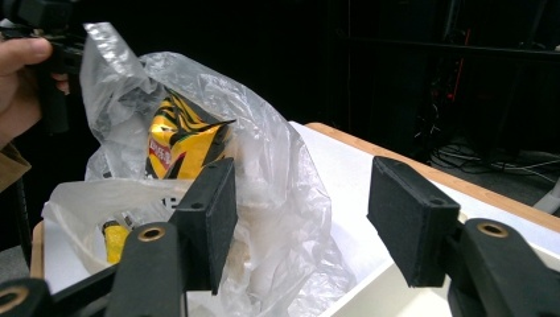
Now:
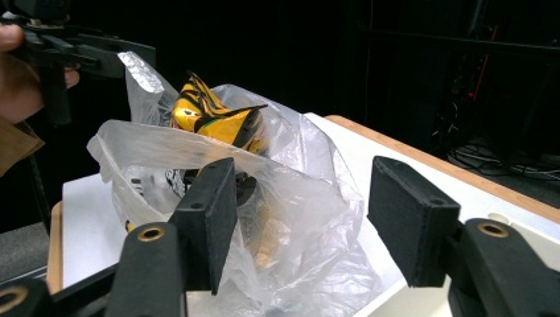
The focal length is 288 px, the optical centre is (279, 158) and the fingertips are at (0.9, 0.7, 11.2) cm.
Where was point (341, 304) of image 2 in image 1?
[317, 309]
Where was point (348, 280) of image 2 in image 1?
[324, 281]
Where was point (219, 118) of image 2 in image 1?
[194, 133]
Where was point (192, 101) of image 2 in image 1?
[168, 116]
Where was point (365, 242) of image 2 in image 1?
[340, 243]
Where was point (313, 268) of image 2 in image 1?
[291, 272]
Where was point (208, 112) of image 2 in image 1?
[184, 128]
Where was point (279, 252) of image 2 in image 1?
[252, 258]
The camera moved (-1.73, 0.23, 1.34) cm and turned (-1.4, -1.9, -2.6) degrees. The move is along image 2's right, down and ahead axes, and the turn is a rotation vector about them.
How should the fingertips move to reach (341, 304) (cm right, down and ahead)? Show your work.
In image 1: (317, 309)
Lens distortion: small
Corrected for the turn = (317, 309) rotated by (1.4, 1.9, 2.6) degrees = (320, 303)
Parallax in x = 320 - 341 = -21 px
Pixels from centre = 320 - 279 = 41 px
Depth = (focal length × move right - pixels from centre × move ahead) / parallax = (288 × (-1.73) - 41 × 1.34) / (-21) = (-498.24 - 54.94) / (-21) = -553.18 / (-21) = 26.3 cm
Right of the camera ≈ 5.7 cm
Down from the camera ≈ 13.5 cm
From the fingertips = (right, down, depth) - fingertips = (5.7, 13.5, 26.3) - (0.9, 0.7, 11.2) = (4.8, 12.8, 15.1) cm
Between the fingers? no
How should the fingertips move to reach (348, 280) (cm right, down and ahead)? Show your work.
In image 1: (324, 281)
Lens distortion: small
Corrected for the turn = (324, 281) rotated by (1.4, 1.9, 2.6) degrees = (328, 276)
Parallax in x = 328 - 348 = -20 px
Pixels from centre = 328 - 279 = 49 px
Depth = (focal length × move right - pixels from centre × move ahead) / parallax = (288 × (-1.73) - 49 × 1.34) / (-20) = (-498.24 - 65.66) / (-20) = -563.9 / (-20) = 28.2 cm
Right of the camera ≈ 6.7 cm
Down from the camera ≈ 12.1 cm
From the fingertips = (right, down, depth) - fingertips = (6.7, 12.1, 28.2) - (0.9, 0.7, 11.2) = (5.8, 11.4, 17.0) cm
Between the fingers? no
